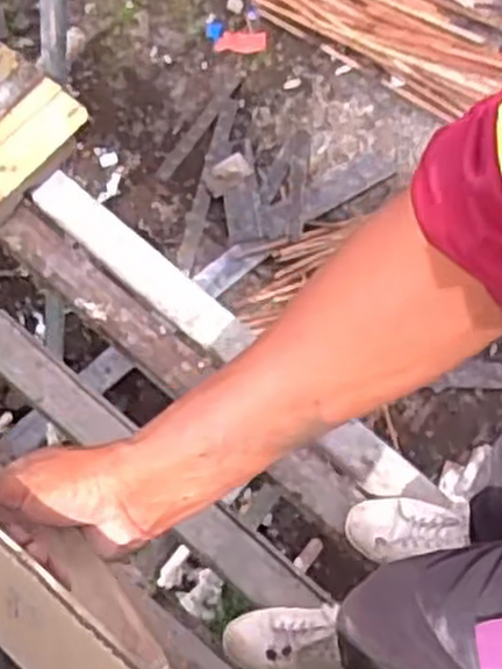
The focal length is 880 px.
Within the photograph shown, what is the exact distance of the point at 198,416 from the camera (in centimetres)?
48.3

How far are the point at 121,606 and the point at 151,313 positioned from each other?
1015 millimetres

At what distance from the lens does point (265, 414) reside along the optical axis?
18.80 inches

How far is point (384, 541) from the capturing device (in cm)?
135.9

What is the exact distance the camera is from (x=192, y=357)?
1.473m

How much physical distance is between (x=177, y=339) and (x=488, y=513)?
58.0 centimetres

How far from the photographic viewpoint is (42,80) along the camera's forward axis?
60.46 inches

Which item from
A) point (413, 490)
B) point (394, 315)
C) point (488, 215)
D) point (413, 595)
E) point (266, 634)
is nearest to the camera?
point (488, 215)

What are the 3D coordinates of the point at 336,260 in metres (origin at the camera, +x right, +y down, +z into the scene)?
(0.044, -0.038, 0.467)

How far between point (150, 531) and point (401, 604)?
37.5 cm

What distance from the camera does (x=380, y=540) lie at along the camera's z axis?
135.9cm

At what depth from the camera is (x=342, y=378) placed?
471mm

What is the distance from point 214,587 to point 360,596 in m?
0.535

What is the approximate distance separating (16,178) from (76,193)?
4.62 inches

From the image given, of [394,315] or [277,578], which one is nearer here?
[394,315]

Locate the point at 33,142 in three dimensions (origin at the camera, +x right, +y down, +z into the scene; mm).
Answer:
(-374, -329, 1493)

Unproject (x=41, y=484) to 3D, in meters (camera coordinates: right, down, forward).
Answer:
(-0.120, 0.086, 0.490)

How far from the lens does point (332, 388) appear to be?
473mm

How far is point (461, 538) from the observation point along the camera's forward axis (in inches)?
52.86

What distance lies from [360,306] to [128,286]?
1.094 m

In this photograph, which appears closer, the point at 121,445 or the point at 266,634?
the point at 121,445

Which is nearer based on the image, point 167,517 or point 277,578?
point 167,517

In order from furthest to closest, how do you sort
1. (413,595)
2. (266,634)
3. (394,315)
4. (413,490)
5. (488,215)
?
1. (413,490)
2. (266,634)
3. (413,595)
4. (394,315)
5. (488,215)
